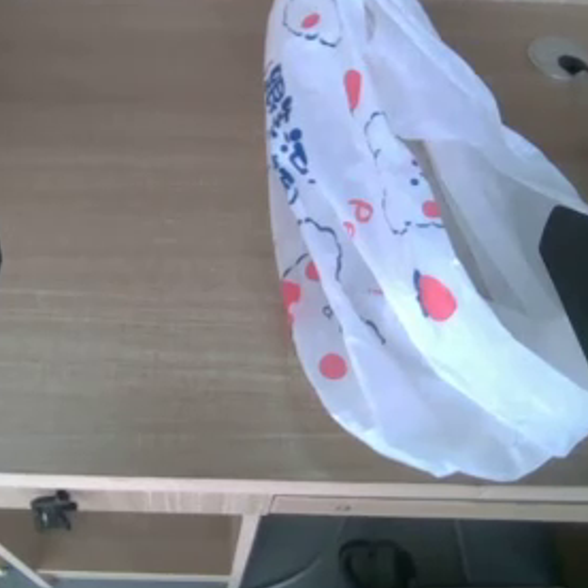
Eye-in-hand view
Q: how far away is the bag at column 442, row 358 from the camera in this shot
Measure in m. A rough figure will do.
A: roughly 0.39 meters
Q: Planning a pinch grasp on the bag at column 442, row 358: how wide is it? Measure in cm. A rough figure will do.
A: roughly 21 centimeters
